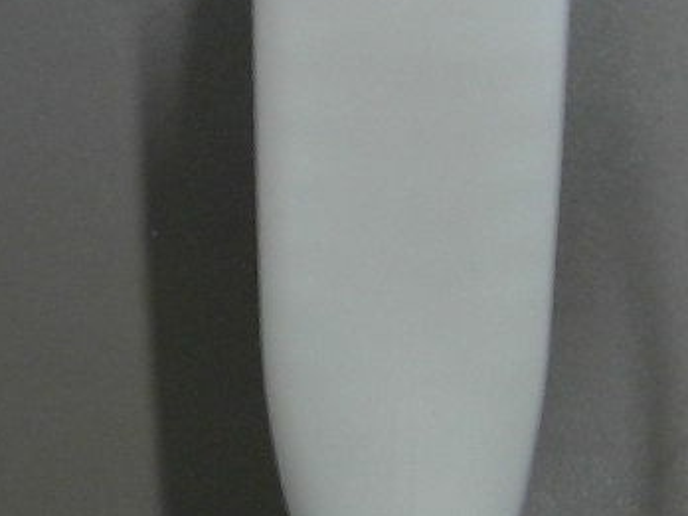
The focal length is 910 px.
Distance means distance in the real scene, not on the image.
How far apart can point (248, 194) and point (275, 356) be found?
0.297ft

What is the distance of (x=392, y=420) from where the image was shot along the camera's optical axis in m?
0.10

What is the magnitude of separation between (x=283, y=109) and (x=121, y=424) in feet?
0.38

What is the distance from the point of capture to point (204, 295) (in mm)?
195

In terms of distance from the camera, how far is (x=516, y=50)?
100 mm

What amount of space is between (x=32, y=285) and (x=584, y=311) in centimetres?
11.8

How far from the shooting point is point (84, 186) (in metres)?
0.19

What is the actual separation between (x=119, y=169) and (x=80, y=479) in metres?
0.07

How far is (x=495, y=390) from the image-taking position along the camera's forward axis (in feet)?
0.35

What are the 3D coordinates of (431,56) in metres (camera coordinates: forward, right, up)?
(0.098, 0.009, 0.022)

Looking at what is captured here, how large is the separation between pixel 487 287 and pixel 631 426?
0.11 meters

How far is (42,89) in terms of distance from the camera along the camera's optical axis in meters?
0.19

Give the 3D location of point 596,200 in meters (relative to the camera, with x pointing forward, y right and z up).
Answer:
(0.196, 0.053, 0.012)

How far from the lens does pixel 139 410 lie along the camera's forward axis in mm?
196

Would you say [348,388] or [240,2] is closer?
[348,388]

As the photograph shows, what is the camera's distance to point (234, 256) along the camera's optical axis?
194 millimetres

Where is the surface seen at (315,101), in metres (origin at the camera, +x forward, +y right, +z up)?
(0.099, -0.003, 0.017)

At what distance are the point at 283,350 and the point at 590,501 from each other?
119 millimetres

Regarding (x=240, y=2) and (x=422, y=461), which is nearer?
(x=422, y=461)

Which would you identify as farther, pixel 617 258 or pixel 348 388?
pixel 617 258

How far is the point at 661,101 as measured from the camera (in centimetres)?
19.5
